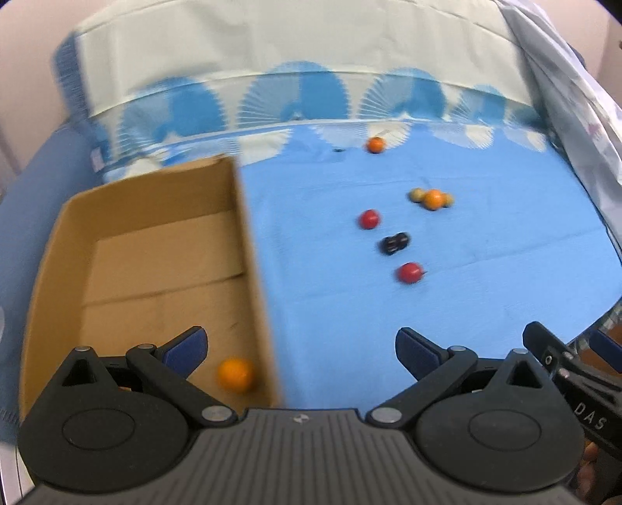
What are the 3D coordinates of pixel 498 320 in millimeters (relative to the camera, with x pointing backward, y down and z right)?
(-350, 90, 287)

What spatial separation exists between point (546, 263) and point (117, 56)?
976 mm

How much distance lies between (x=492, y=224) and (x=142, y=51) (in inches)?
31.48

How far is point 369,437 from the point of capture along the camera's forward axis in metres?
0.051

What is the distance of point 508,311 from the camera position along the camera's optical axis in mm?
357

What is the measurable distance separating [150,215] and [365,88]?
1.857 ft

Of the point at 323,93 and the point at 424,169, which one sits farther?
the point at 323,93

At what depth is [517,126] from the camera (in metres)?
0.723

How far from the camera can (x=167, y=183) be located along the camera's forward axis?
37.7cm

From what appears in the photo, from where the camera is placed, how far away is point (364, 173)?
0.541 metres

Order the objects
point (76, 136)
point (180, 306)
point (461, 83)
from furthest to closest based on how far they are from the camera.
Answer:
1. point (461, 83)
2. point (76, 136)
3. point (180, 306)

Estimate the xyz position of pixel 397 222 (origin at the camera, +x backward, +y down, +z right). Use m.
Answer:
(-0.467, -0.063, 0.158)

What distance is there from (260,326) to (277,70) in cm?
57.3

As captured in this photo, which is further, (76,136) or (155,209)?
(76,136)

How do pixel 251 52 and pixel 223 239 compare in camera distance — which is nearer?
pixel 223 239

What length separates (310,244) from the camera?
1.456 feet

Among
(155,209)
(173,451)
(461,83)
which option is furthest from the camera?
(461,83)

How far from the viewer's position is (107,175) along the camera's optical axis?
0.549 m

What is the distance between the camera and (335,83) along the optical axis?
0.591 metres

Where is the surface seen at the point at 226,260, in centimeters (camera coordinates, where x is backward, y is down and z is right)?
(-39.0, 0.0, -10.7)

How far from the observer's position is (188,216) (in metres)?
0.434

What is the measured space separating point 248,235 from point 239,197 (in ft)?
0.219

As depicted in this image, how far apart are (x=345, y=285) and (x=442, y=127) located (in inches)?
22.61
